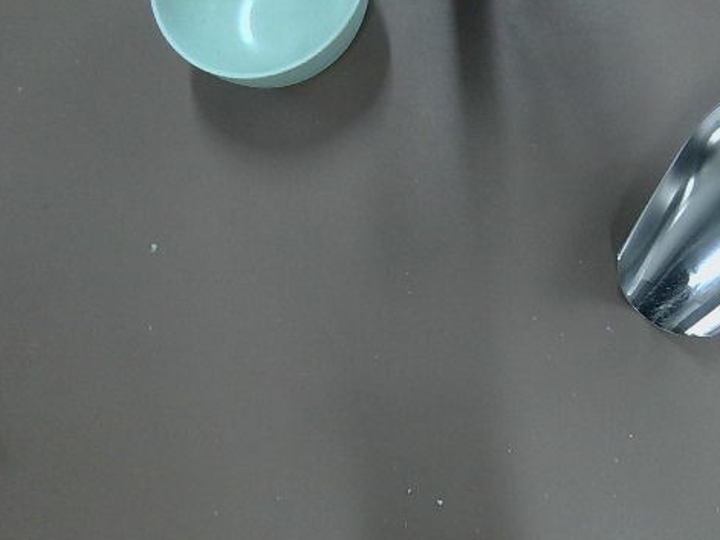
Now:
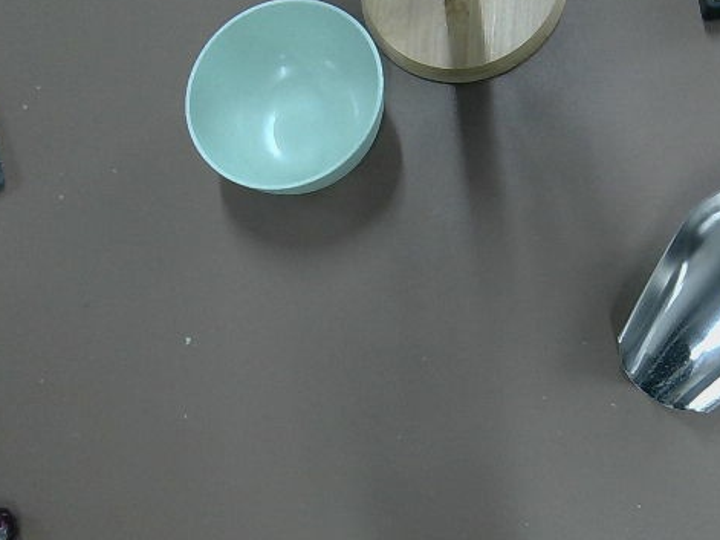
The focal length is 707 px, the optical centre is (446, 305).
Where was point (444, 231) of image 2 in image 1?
[432, 135]
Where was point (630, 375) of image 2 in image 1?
[628, 297]
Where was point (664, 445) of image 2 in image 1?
[660, 373]
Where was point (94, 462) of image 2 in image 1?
[53, 373]
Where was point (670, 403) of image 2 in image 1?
[669, 327]
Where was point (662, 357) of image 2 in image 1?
[664, 278]
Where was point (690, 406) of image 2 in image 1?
[690, 331]
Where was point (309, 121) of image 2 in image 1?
[289, 9]
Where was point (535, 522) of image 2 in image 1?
[519, 449]
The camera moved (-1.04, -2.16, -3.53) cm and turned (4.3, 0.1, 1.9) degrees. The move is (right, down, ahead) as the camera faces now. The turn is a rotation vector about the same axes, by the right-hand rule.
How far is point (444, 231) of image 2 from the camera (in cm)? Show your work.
In image 1: (432, 135)
Lens distortion: small
With the camera's turn undone = (432, 135) rotated by (-4.3, -0.1, -1.9) degrees = (426, 191)
Shift in y = 191 − 231 = -40 px
Pixels from centre = 191 − 305 = -114 px
Depth = (focal length × move down − pixels from centre × move ahead) ÷ shift = (707 × (-2.16) − (-114) × (-3.53)) ÷ (-40) = (-1527.12 − 402.42) ÷ (-40) = -1929.54 ÷ (-40) = 48.2 cm
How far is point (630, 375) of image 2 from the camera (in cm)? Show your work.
In image 1: (628, 297)
Lens distortion: small
With the camera's turn undone = (628, 297) rotated by (-4.3, -0.1, -1.9) degrees = (627, 344)
Shift in y = 344 − 375 = -31 px
Pixels from centre = 344 − 305 = 39 px
Depth = (focal length × move down − pixels from centre × move ahead) ÷ shift = (707 × (-2.16) − 39 × (-3.53)) ÷ (-31) = (-1527.12 − (-137.67)) ÷ (-31) = -1389.45 ÷ (-31) = 44.8 cm
